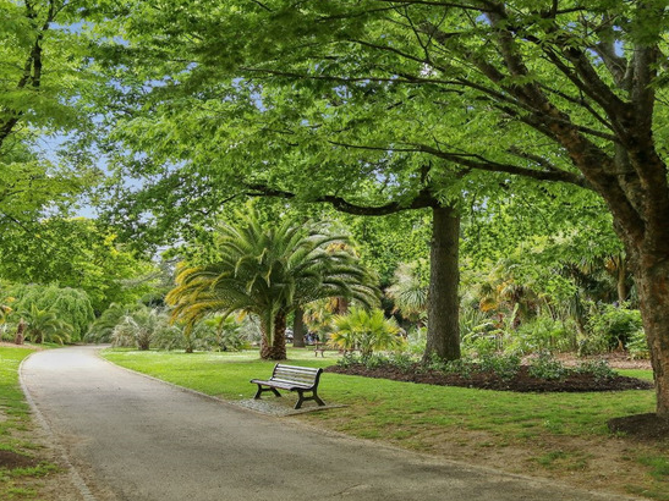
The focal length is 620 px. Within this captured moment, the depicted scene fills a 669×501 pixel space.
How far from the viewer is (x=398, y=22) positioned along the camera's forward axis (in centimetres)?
667

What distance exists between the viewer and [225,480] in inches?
249

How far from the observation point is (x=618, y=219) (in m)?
8.73

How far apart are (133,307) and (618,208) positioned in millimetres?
45575

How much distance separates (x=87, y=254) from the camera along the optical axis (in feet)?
46.5

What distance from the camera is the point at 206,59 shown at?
621 centimetres

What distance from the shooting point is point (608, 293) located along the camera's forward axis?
82.9 feet

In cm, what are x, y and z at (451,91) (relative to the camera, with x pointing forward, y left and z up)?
(833, -153, 210)

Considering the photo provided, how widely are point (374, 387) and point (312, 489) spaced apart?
7814 mm

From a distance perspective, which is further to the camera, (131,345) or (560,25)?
(131,345)

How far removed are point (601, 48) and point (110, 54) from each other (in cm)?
719

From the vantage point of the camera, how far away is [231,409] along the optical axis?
11301 mm

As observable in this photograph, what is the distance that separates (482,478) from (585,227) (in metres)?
10.1

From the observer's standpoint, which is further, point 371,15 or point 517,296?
point 517,296

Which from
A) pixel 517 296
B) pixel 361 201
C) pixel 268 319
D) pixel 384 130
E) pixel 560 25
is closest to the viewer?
pixel 560 25

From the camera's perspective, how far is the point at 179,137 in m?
8.47

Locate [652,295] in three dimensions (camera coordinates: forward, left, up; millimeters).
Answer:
(8221, -4009, -565)

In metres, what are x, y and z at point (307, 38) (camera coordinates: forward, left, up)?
(6.86, 0.30, 2.34)

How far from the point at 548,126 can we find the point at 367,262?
1071 centimetres

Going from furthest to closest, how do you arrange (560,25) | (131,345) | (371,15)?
(131,345)
(560,25)
(371,15)

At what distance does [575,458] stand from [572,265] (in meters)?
19.1

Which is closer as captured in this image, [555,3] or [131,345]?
[555,3]

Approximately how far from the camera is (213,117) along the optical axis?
8381mm
